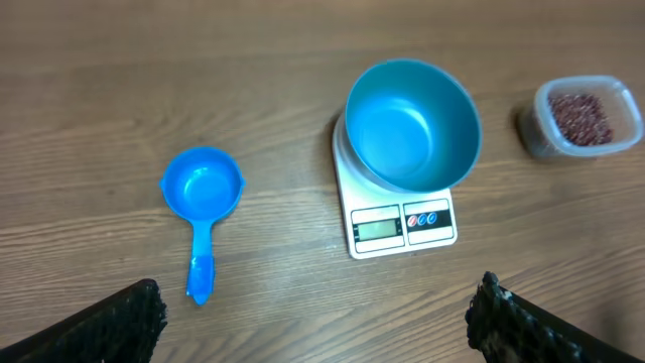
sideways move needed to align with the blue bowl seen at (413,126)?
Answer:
12.4 cm right
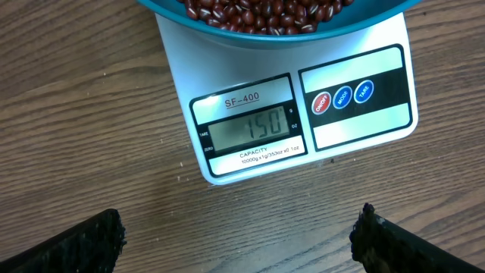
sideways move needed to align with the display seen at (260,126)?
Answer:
1.2 cm right
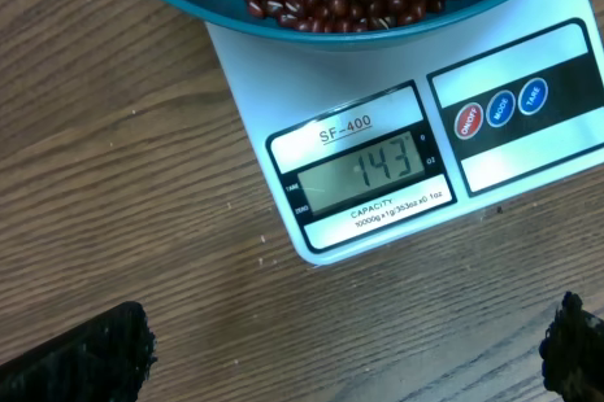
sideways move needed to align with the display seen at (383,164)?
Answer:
1.2 cm right
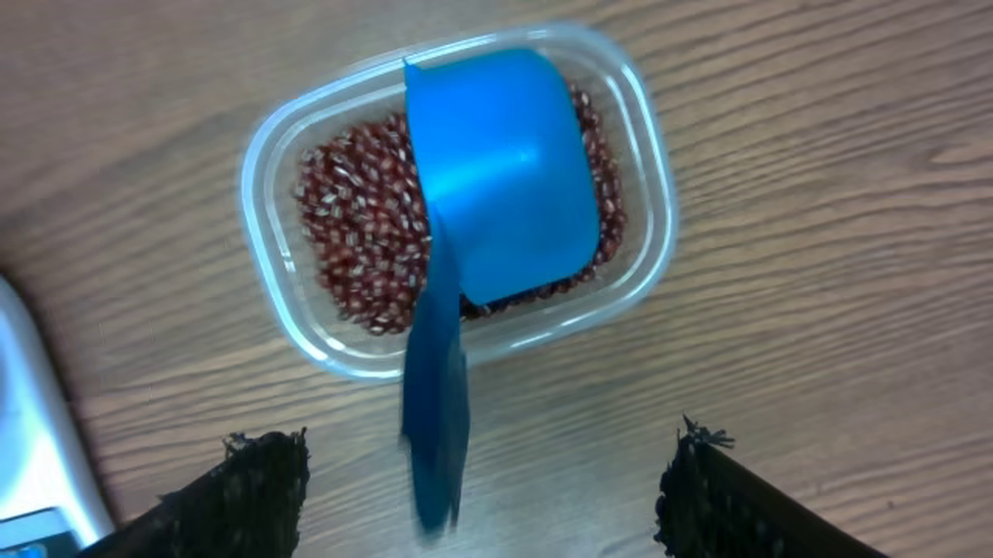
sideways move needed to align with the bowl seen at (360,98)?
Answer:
5.0 cm left
